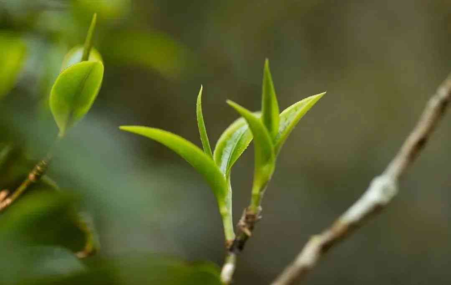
Q1. In the real world, how long is the green leaf at (197, 164) in centimeters?
A1. 4.0

Q2. Depth of the green leaf at (197, 164) from the viewer in centimeters?
A2. 20.9

